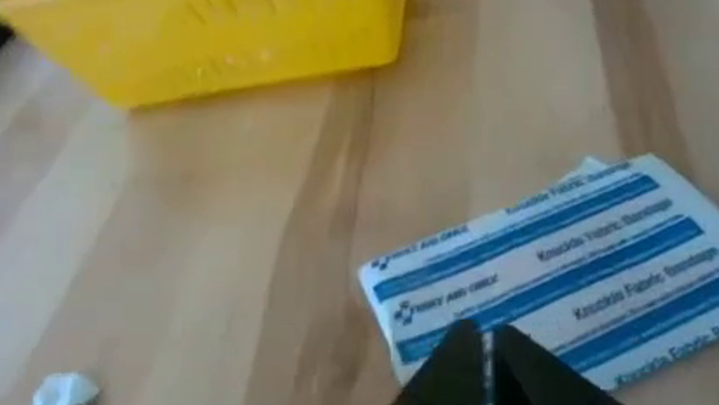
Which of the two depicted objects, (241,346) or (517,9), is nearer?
(241,346)

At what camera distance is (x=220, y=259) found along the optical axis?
18.7 centimetres

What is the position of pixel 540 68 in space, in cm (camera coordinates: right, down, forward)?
(6.5, -4.8, 20.1)

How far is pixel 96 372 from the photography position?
17.0cm

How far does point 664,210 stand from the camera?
143 mm

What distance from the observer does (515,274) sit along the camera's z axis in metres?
0.14

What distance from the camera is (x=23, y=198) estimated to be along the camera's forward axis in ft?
0.81

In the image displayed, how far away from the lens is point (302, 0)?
0.20 metres

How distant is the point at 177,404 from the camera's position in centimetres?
15.4

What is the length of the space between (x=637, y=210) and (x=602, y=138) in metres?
0.03

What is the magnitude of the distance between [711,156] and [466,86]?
0.09m

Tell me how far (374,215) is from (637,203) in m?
0.08

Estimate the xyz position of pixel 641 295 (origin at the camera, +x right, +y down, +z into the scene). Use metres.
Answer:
(0.069, 0.023, 0.129)

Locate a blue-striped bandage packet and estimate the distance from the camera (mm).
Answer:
[583, 274], 138 mm

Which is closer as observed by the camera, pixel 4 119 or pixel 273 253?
pixel 273 253

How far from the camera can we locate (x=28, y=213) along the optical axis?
0.24 meters

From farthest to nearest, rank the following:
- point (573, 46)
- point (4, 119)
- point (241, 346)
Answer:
1. point (4, 119)
2. point (573, 46)
3. point (241, 346)

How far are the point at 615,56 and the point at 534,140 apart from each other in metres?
0.05
